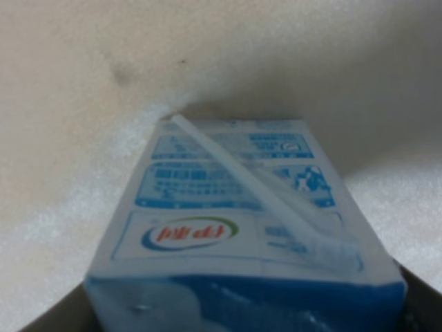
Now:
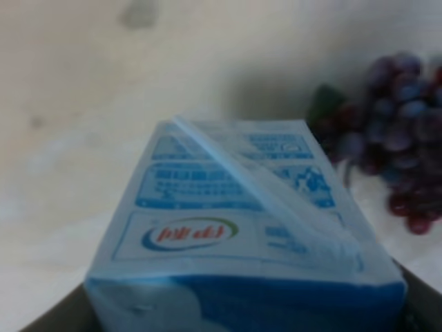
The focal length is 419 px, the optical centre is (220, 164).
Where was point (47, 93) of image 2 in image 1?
[145, 28]
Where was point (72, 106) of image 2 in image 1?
[185, 49]
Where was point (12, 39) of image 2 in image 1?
out of view
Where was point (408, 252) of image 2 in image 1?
out of view
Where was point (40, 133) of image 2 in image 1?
[138, 92]
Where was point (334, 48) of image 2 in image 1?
out of view
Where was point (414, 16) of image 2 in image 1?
out of view
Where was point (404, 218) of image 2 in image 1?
out of view
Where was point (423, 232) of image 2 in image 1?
out of view
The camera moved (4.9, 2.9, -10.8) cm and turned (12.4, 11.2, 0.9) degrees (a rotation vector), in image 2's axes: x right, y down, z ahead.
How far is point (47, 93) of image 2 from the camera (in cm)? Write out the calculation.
In image 1: (145, 28)
Lens distortion: small
With the camera's turn undone = (145, 28) rotated by (-12.4, -11.2, -0.9) degrees = (60, 120)
Parallax in y = 120 - 93 = 27 px
Pixels from centre = 120 - 164 = -44 px
Depth = (focal length · move down - pixels from centre · move ahead) / parallax = (419 · 2.9 - (-44) · (-10.8)) / 27 = (1215.1 - 475.2) / 27 = 739.9 / 27 = 27.4 cm
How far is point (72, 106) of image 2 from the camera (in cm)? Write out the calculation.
In image 1: (185, 49)
Lens distortion: small
With the camera's turn undone = (185, 49) rotated by (-12.4, -11.2, -0.9) degrees = (101, 142)
Parallax in y = 142 - 106 = 36 px
Pixels from centre = 142 - 164 = -22 px
Depth = (focal length · move down - pixels from centre · move ahead) / parallax = (419 · 2.9 - (-22) · (-10.8)) / 36 = (1215.1 - 237.6) / 36 = 977.5 / 36 = 27.2 cm
